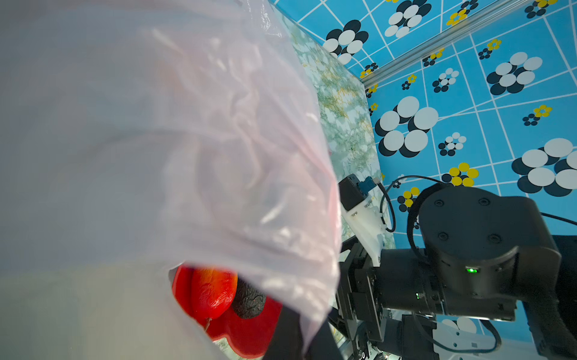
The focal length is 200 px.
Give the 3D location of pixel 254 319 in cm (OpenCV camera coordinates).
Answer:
(-5.4, 17.4, 24.9)

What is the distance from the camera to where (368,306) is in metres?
0.19

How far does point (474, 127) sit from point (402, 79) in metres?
0.30

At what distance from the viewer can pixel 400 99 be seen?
0.81 meters

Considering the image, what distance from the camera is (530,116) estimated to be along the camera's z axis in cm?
56.5

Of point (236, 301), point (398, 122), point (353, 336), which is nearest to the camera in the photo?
point (353, 336)

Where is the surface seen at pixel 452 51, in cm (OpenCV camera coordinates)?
(53.2, -38.2, 69.8)

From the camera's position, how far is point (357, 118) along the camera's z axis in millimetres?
722

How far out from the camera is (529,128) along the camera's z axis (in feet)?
1.85

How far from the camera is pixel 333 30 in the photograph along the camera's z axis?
63.1 cm

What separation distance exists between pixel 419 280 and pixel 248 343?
19.4cm

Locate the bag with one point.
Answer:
(156, 125)

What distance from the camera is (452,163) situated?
0.68 m

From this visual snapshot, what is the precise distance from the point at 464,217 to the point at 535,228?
0.04 metres

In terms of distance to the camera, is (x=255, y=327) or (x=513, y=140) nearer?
(x=255, y=327)

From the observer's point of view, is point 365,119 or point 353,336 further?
point 365,119

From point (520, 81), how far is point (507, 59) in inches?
2.99

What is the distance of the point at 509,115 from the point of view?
0.59m
